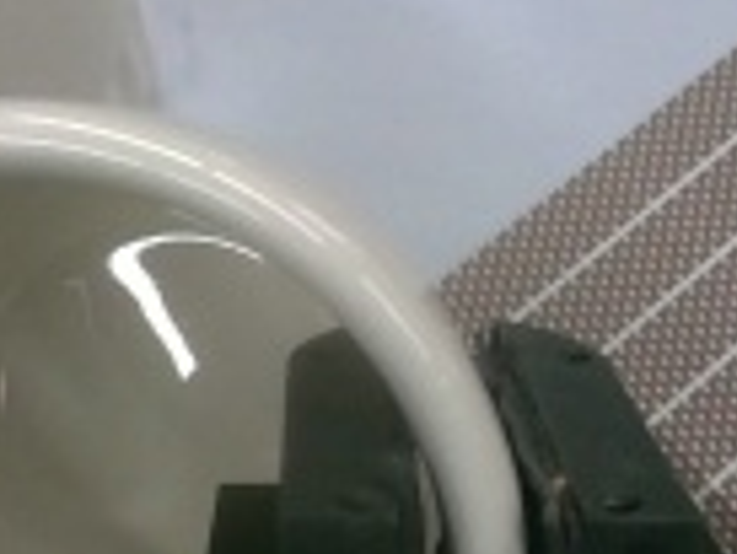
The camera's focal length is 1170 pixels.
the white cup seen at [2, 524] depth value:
144 mm.
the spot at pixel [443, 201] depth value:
192 mm.
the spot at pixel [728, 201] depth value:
193 mm.
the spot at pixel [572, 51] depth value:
203 mm.
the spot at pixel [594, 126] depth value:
198 mm.
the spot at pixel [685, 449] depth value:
177 mm.
